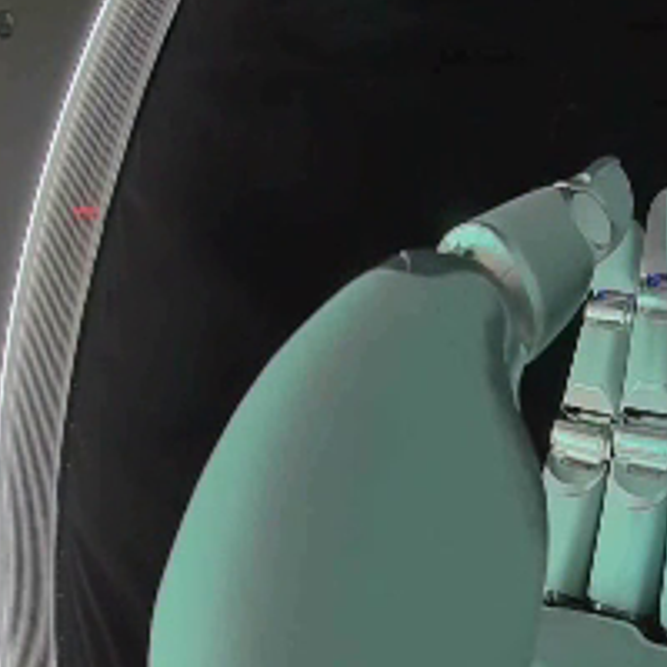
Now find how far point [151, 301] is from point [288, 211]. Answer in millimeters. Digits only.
520
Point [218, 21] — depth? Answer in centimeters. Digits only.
124.6
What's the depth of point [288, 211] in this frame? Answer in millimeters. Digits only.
942
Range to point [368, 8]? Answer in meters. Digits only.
0.877
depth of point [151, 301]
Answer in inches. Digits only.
49.0
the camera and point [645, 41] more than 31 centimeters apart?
yes
